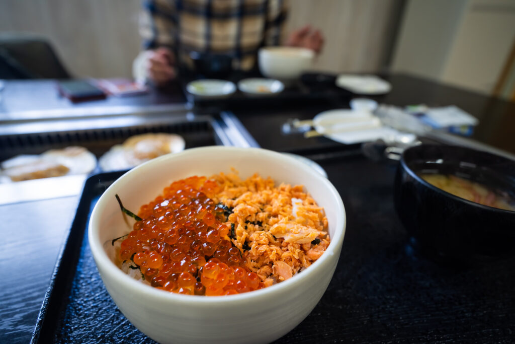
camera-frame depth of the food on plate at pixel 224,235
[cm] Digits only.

18.1

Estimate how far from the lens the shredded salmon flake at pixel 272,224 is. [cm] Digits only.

19.1

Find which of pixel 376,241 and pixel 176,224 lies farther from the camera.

pixel 376,241

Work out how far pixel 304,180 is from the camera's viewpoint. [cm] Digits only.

20.6

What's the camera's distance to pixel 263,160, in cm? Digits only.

21.6

